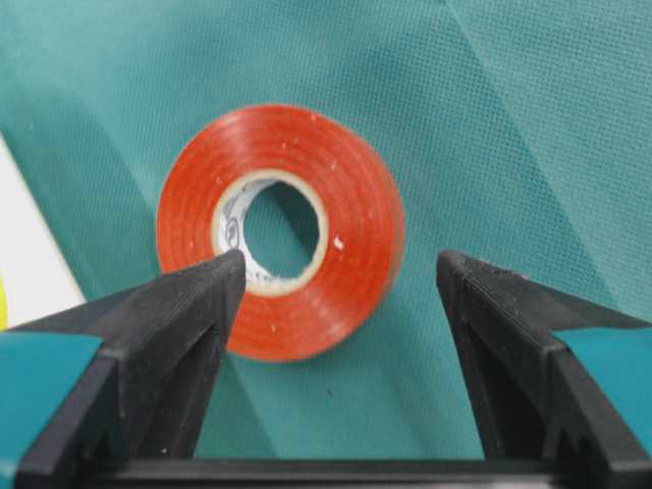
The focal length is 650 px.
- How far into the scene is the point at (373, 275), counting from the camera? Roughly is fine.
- 0.18 metres
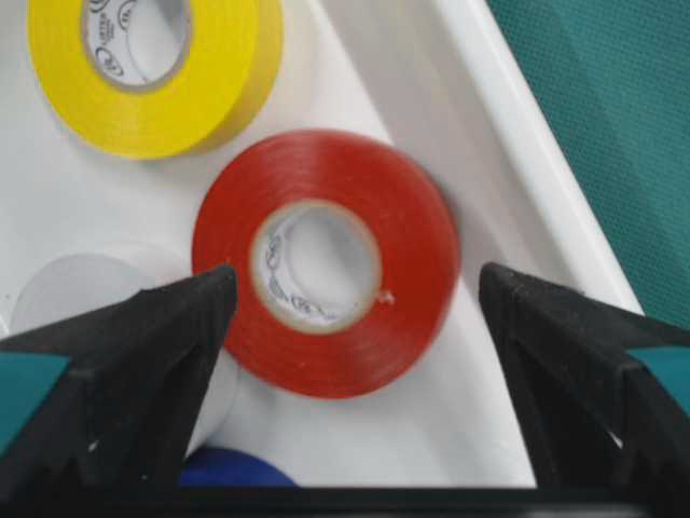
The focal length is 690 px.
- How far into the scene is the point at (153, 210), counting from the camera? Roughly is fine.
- 0.22 metres
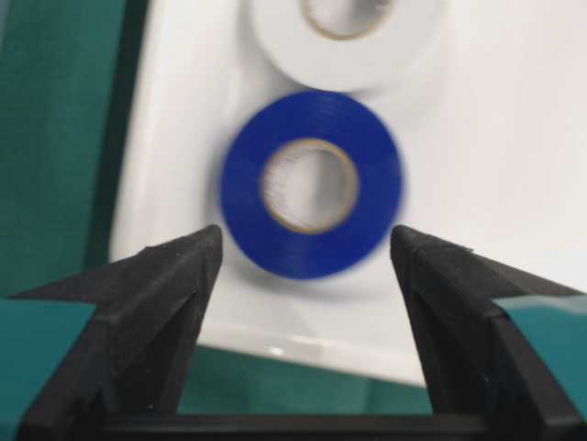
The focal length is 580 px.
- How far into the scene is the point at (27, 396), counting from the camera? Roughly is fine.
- 0.08 metres
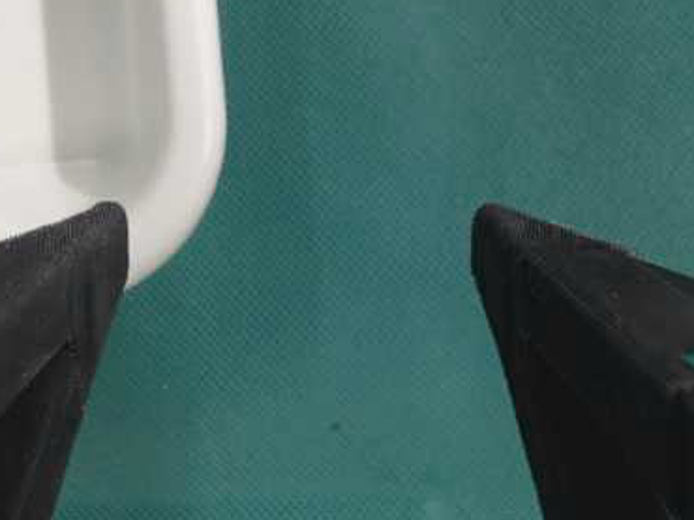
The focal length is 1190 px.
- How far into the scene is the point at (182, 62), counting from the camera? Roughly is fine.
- 0.20 metres
